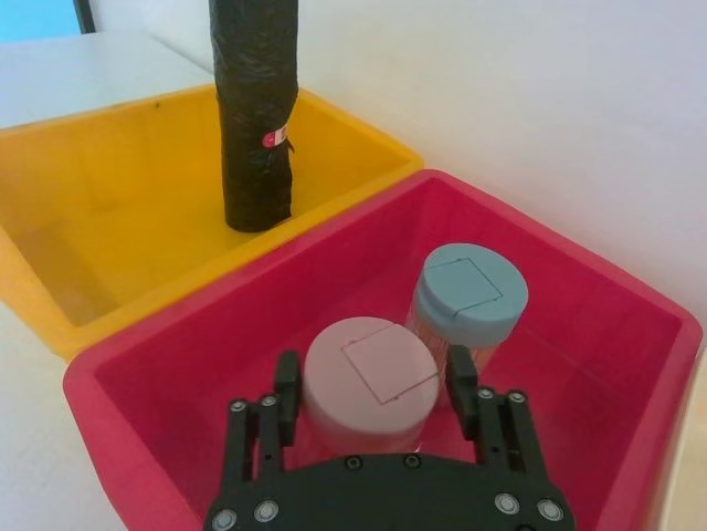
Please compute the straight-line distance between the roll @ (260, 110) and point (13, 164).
0.15 m.
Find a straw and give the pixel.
Straw not found.
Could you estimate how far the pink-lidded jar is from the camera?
0.16 m.
